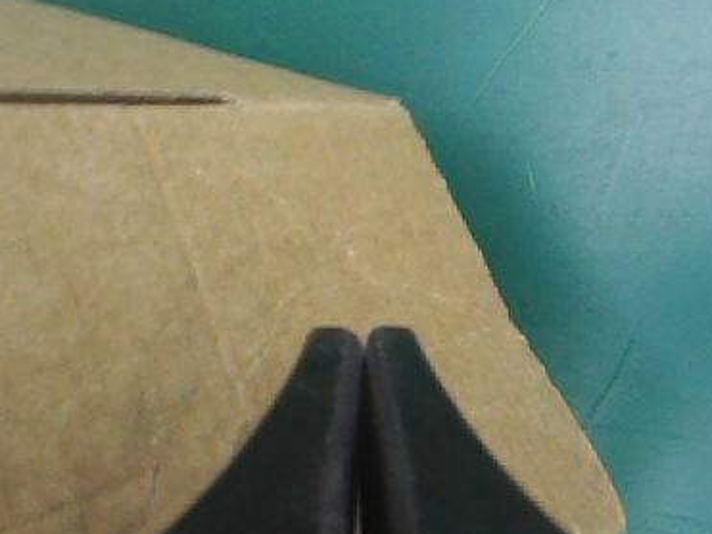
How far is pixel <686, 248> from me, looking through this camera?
0.263 m
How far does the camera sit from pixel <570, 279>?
0.276 m
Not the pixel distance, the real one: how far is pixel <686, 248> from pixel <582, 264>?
0.028 m
